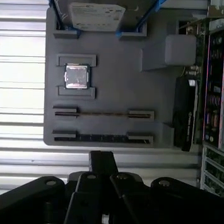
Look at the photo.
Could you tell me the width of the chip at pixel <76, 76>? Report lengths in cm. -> 3.5 cm
